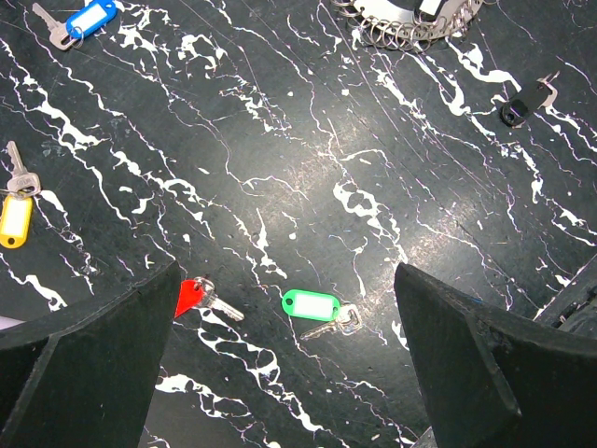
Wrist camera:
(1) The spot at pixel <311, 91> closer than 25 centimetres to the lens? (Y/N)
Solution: N.
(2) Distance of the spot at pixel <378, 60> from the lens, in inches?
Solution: Approx. 13 inches.
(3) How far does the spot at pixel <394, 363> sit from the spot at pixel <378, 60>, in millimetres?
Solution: Approx. 267 millimetres.
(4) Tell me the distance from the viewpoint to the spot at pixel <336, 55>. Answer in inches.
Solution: Approx. 13 inches.
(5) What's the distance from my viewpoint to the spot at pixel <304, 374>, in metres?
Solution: Approx. 0.31 metres.
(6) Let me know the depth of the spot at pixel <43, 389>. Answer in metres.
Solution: Approx. 0.07 metres.
